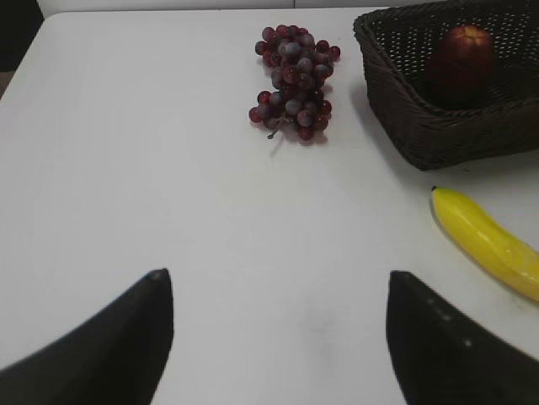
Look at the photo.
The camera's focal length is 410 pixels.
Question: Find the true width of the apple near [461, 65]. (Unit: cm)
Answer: 6.7 cm.

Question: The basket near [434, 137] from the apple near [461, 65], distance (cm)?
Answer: 11.8 cm.

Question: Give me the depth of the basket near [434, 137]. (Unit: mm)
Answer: 401 mm.

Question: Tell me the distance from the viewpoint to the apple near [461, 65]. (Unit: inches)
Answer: 18.2 in.

